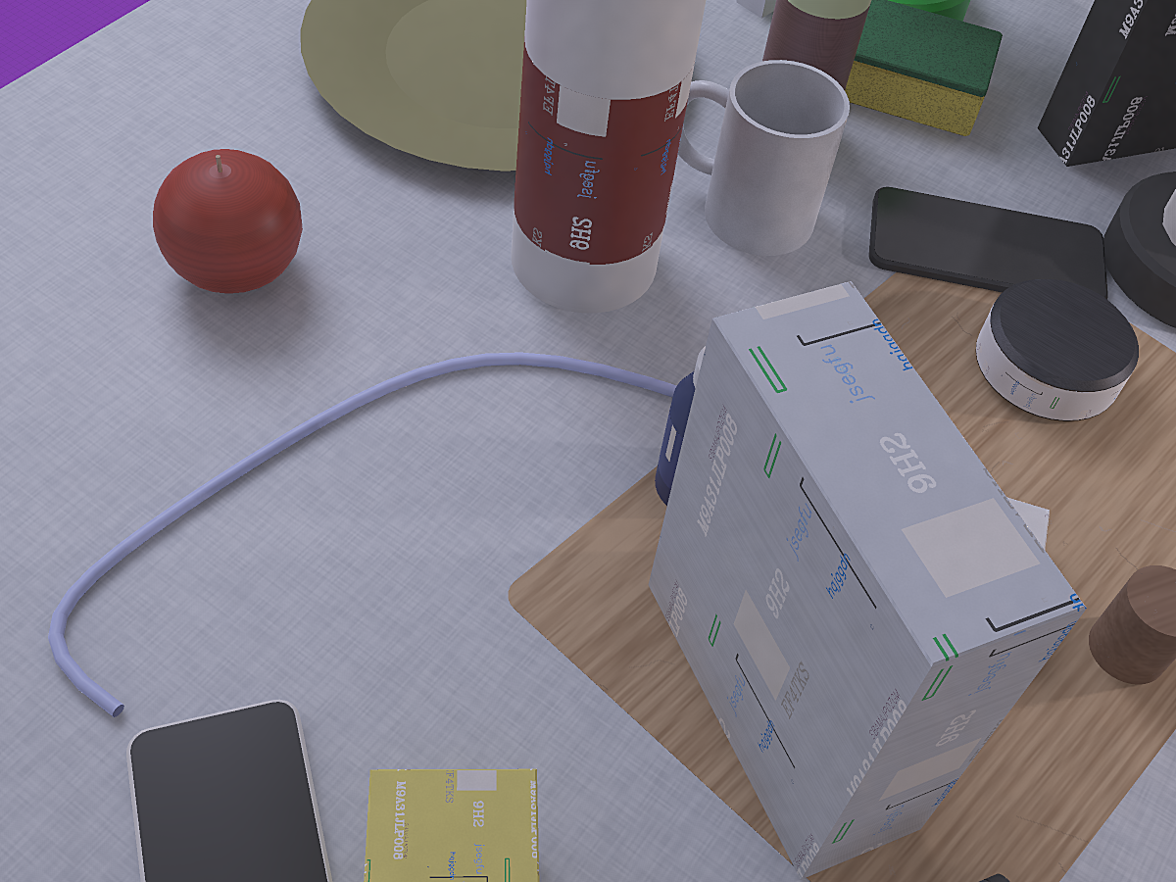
Operator: From where the camera sits, does the box at <846, 576> lie nearer than point <756, 31>? Yes or no?
Robot: Yes.
Operator: From where the camera sits, does the phone at <981, 243> lie nearer than the cylinder at <1138, 627>? Yes or no?
Robot: No.
Operator: From where the camera sits, does point <1143, 135> lie nearer than the can at <1056, 350>? Yes or no?
Robot: No.
Operator: From where the camera sits, does point <735, 226> lie nearer than point <792, 669>? Yes or no?
Robot: No.
Operator: From where the camera sits, does point <236, 667> lie nearer than point <491, 39>? Yes or no?
Robot: Yes.
Operator: At what distance from the camera does point <955, 415> appear?
Robot: 77.0 cm.
Operator: How far is it from the box at <846, 576> over to the phone at <981, 243>?
Robot: 43.3 cm.
